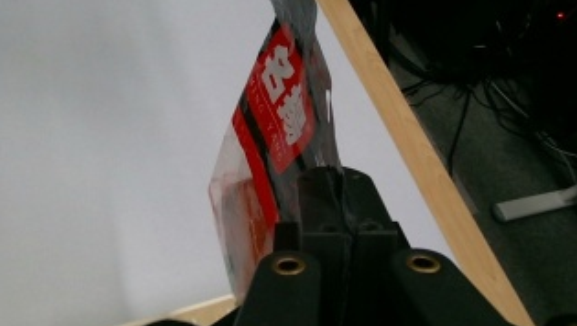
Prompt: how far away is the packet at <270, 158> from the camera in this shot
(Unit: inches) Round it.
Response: 5 inches

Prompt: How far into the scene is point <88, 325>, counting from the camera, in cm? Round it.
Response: 28 centimetres

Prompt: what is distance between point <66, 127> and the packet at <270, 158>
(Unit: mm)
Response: 297 millimetres

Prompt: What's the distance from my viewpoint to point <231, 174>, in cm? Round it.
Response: 17 centimetres

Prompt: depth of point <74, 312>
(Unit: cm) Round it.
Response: 29 centimetres

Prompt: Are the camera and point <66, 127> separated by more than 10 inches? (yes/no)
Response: Yes

